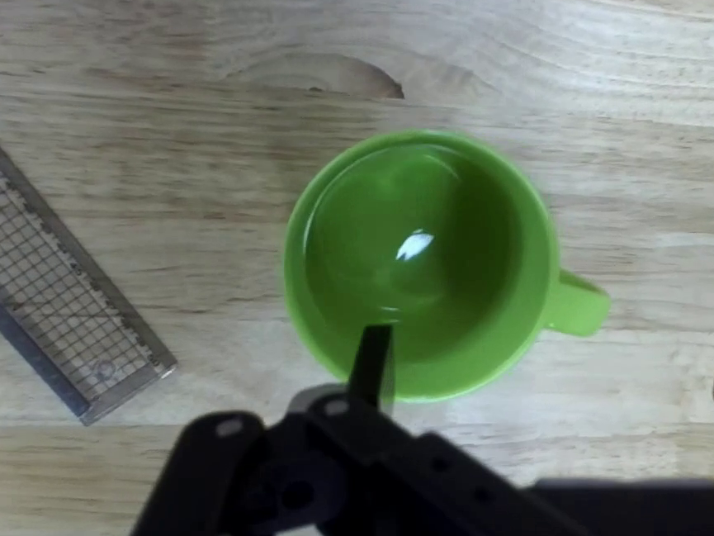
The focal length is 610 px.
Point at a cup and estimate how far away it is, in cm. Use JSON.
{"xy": [426, 265], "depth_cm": 27.3}
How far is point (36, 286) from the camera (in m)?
0.254
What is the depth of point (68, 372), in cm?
26.3
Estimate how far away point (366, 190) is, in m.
0.261
